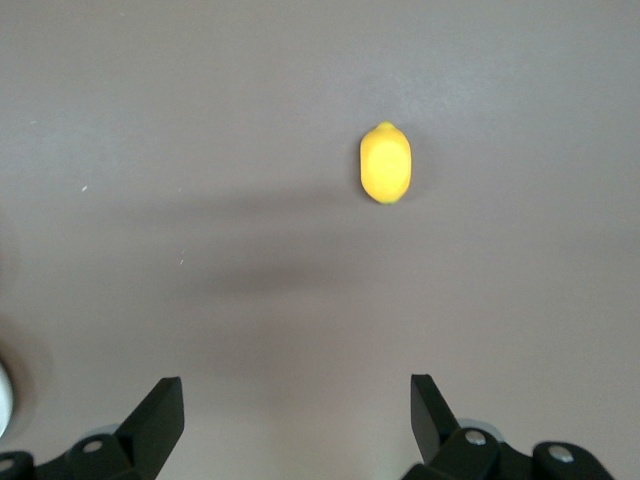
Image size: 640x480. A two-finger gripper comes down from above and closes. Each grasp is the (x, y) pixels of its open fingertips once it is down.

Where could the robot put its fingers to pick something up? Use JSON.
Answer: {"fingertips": [[352, 165], [416, 161]]}

